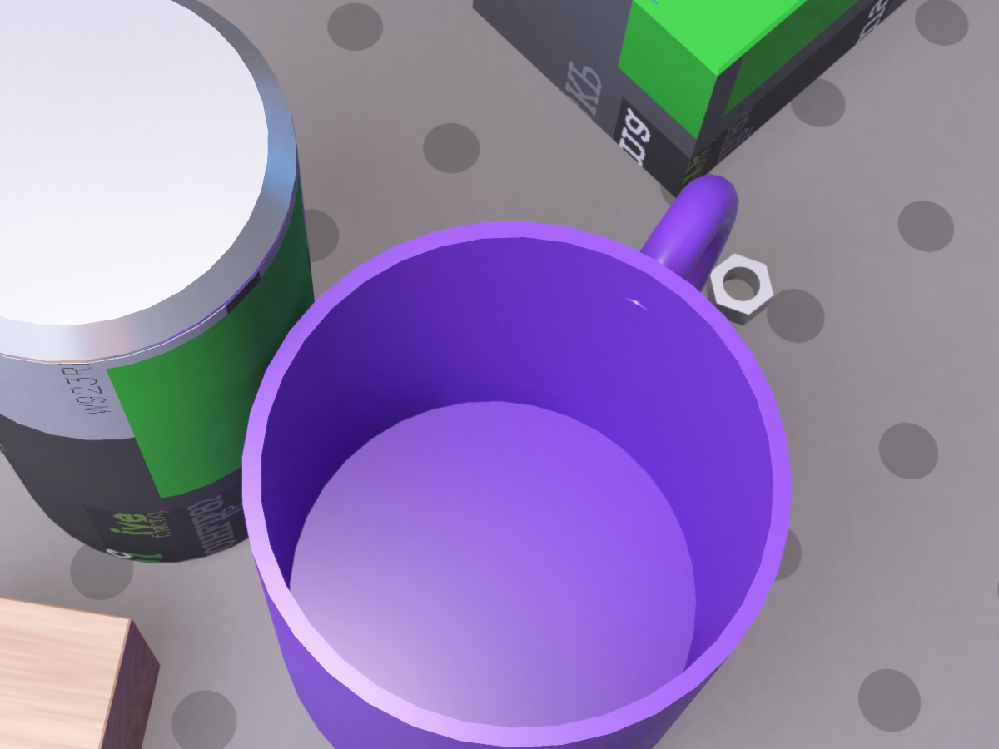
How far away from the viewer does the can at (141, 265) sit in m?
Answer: 0.260
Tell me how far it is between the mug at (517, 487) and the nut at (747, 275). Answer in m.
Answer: 0.072
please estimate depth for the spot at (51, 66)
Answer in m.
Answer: 0.271
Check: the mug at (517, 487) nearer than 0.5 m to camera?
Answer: yes
